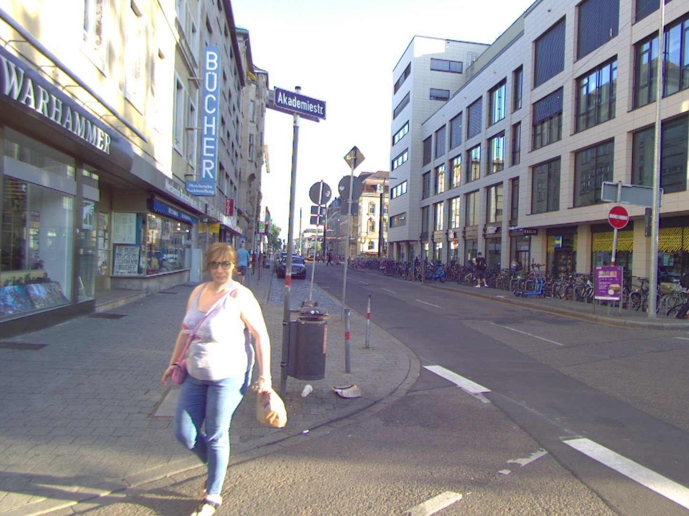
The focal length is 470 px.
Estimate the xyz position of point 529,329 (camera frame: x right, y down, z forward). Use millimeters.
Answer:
(3938, 1458, 9876)

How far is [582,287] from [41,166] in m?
16.2

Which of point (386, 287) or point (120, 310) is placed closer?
point (120, 310)

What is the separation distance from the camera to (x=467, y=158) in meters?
49.1

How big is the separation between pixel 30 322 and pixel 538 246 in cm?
3259

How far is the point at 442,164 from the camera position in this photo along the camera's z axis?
179 feet

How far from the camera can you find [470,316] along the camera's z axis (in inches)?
473

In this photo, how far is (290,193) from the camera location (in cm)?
506

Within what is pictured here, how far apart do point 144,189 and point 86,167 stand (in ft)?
11.2

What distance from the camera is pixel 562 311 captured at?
43.4 ft

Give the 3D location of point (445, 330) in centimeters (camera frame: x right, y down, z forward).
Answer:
(210, 144, 970)

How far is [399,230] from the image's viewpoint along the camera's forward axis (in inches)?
2689

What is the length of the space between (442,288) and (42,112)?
17296mm

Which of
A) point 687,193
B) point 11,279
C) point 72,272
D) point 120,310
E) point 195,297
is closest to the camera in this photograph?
point 195,297

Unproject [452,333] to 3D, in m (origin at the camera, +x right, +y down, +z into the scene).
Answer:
(2.17, 1.45, 9.36)

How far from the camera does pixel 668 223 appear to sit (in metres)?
23.0

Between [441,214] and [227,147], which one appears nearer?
[227,147]

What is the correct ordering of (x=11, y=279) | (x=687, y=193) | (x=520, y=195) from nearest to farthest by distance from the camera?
1. (x=11, y=279)
2. (x=687, y=193)
3. (x=520, y=195)

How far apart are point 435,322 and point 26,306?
310 inches

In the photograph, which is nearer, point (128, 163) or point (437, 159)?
point (128, 163)

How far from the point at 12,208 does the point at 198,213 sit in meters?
13.7

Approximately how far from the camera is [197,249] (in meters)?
21.6

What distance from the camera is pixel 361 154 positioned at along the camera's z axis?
1100 centimetres
